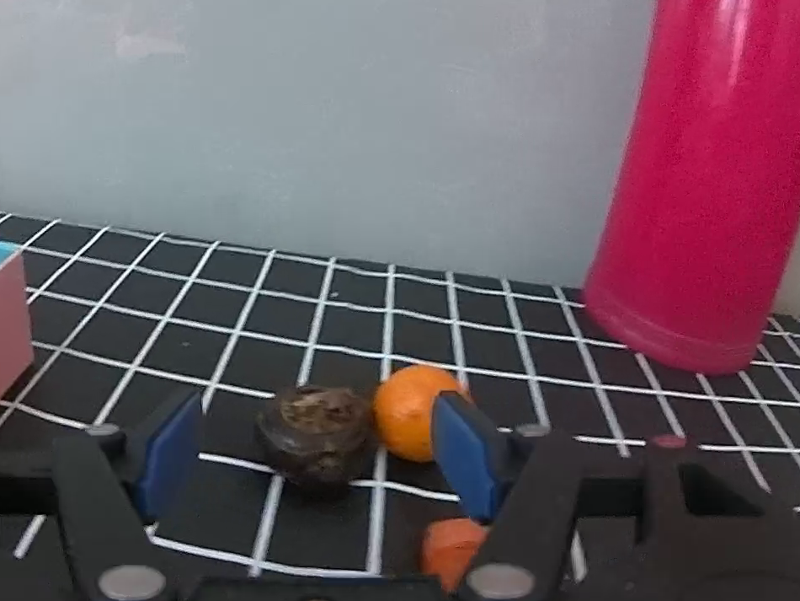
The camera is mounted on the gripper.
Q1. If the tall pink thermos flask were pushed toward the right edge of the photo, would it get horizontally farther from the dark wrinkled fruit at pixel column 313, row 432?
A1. yes

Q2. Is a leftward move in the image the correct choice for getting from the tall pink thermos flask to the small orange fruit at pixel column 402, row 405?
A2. yes

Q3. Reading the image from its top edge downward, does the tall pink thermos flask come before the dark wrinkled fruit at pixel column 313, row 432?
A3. yes

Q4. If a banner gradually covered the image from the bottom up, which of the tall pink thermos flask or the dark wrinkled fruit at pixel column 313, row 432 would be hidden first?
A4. the dark wrinkled fruit

